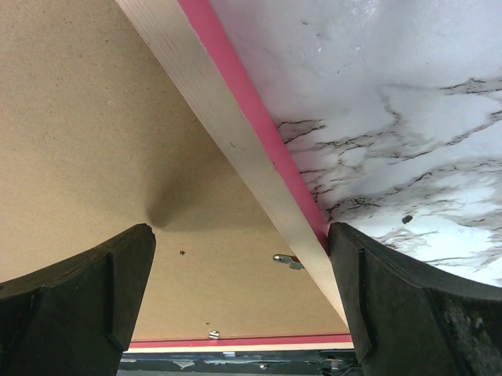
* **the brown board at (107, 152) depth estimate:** 131 mm
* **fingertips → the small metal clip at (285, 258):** 36 mm
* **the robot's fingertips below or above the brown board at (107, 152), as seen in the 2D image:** below
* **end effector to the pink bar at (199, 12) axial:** 11 mm
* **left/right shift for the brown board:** left: 56 mm
